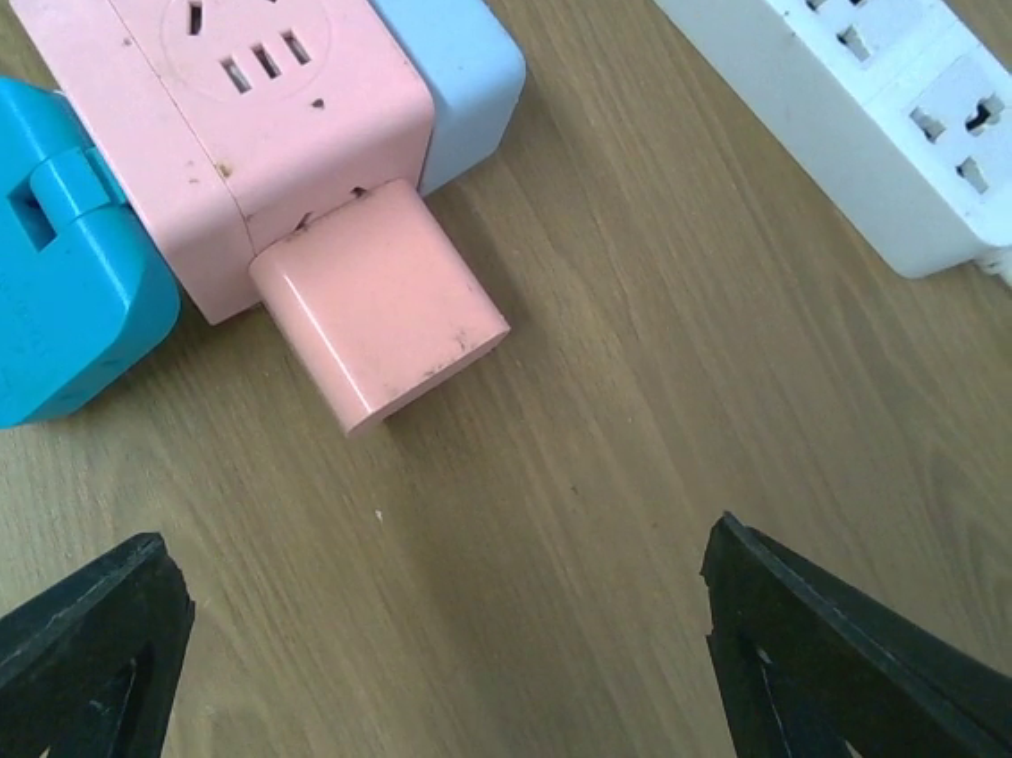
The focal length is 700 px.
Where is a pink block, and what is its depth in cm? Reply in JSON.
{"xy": [374, 297], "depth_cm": 14.5}
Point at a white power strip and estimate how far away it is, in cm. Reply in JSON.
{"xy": [843, 50], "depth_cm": 19.3}
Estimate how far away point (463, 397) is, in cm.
18.6
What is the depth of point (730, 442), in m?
0.197
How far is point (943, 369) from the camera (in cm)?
21.4
